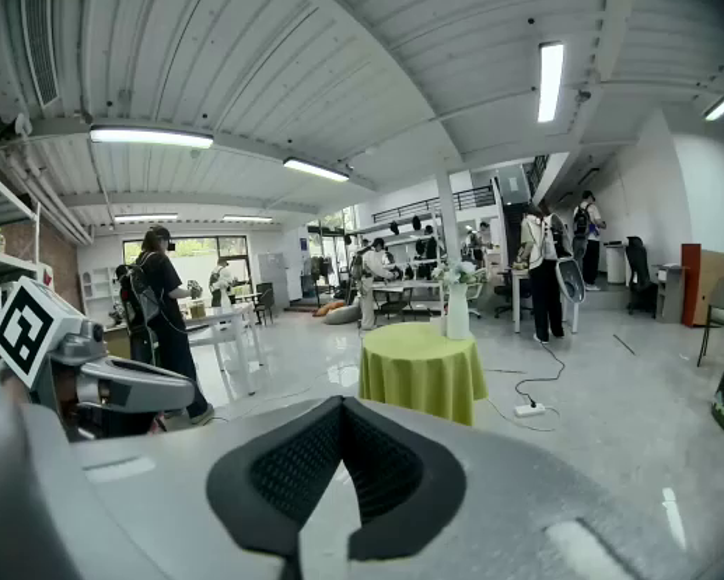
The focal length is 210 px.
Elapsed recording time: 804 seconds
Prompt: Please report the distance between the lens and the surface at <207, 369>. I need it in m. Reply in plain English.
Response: The estimated depth of the surface at <207, 369> from the camera is 2.2 m.

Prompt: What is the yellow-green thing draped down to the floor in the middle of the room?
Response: A tablecloth

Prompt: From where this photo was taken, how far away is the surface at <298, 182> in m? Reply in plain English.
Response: The distance between the lens and the surface at <298, 182> is 3.7 m.

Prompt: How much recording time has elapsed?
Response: The elapsed recording time is 804 seconds.

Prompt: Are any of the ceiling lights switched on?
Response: Yes, they are on.

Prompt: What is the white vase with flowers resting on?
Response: The vase is on the round table covered with a cloth.

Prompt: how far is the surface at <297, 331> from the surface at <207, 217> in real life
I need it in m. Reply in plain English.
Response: The straight-line distance between the surface at <207, 217> and the surface at <297, 331> is 3.8 m.

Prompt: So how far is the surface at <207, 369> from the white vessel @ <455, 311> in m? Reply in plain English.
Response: The estimated distance from the white vessel @ <455, 311> to the surface at <207, 369> is 2.9 m.

